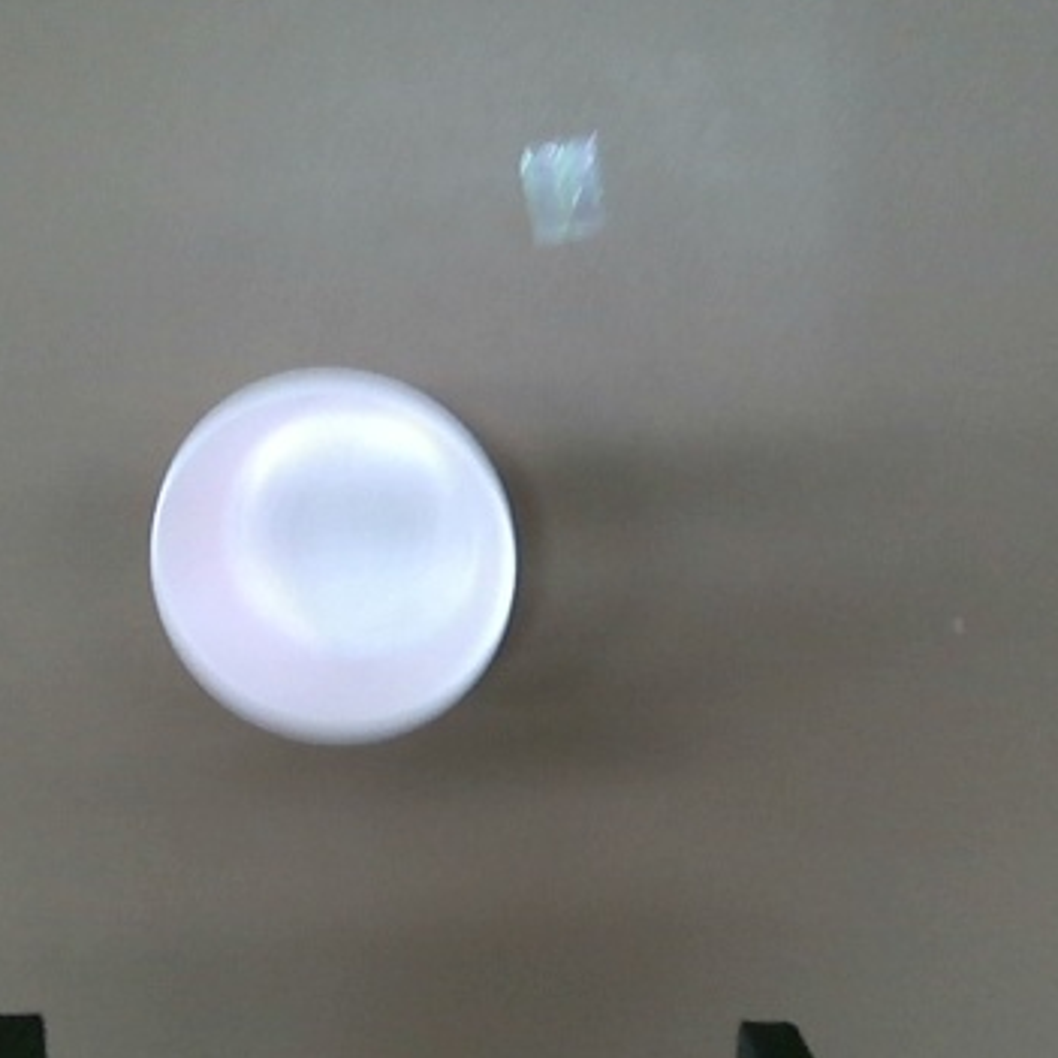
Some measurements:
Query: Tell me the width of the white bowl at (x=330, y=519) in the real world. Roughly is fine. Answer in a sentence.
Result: Measured across, the white bowl at (x=330, y=519) comes to 5 in.
